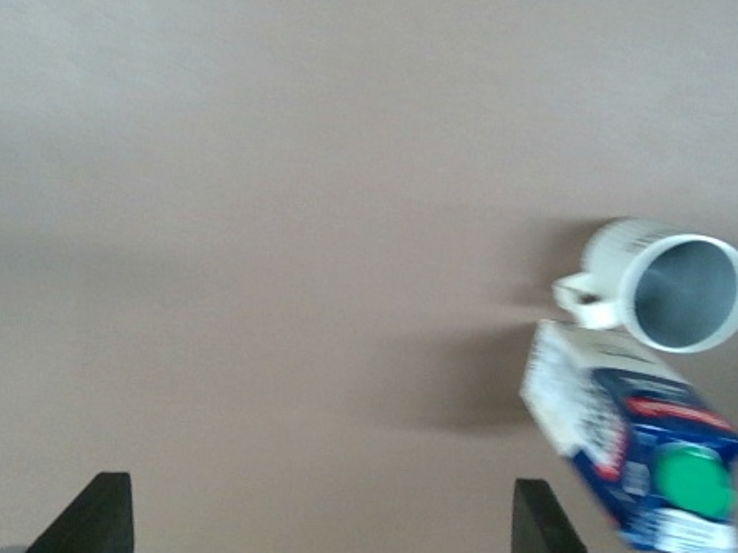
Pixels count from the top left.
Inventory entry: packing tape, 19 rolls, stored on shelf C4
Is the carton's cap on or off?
The cap is on the carton.
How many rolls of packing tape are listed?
There are 19 rolls of packing tape listed.
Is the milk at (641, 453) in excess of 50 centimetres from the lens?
No
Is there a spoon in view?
No, there isn't.
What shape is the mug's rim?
Round
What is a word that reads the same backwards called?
It is called a palindrome.
